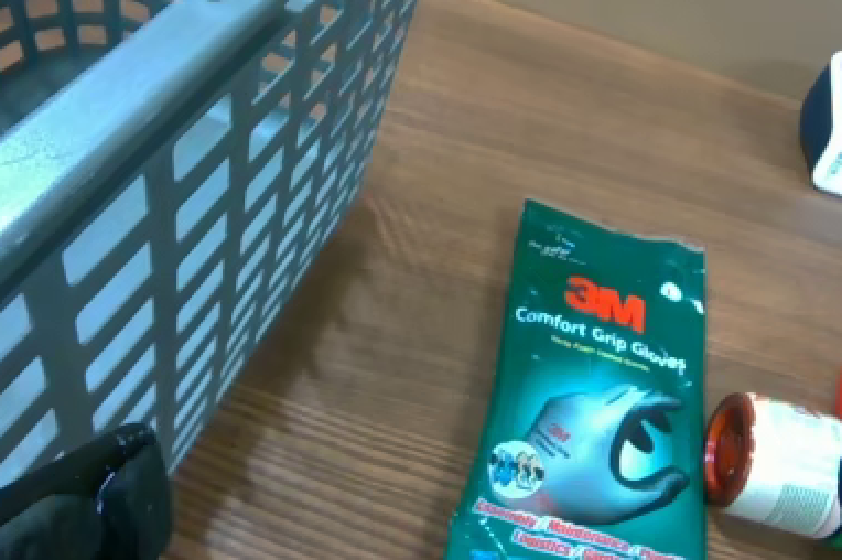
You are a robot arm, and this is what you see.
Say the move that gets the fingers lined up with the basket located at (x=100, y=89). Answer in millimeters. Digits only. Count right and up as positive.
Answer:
(-66, 39)
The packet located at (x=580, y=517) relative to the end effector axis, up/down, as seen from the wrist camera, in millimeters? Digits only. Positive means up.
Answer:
-224
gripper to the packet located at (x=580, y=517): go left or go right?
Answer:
right
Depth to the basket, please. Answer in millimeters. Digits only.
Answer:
114
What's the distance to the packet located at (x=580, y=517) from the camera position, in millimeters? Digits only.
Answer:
358
